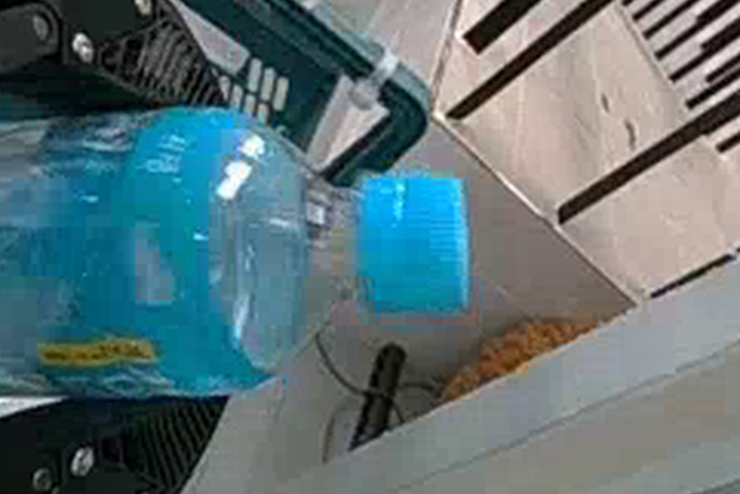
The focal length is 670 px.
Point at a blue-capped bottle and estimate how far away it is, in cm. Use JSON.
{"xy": [164, 253], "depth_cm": 13.8}
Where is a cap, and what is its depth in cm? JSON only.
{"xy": [412, 228], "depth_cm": 16.2}
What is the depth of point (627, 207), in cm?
151.5
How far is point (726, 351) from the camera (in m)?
0.236
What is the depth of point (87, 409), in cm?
13.7
